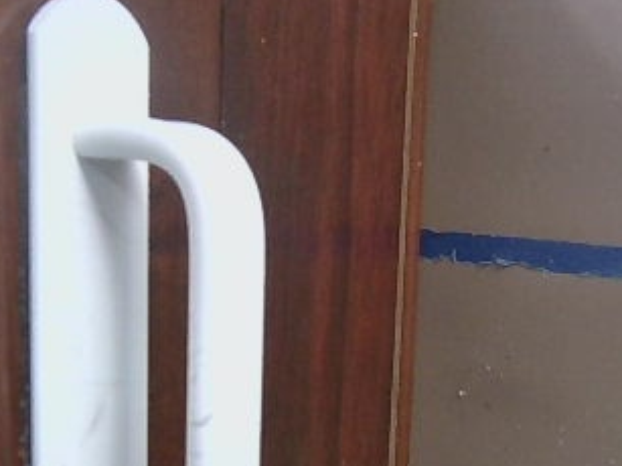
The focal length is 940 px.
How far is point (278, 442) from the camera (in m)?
0.25
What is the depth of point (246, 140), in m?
0.22
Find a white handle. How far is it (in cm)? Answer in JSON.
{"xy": [92, 134], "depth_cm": 15.9}
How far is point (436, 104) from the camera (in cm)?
30.6
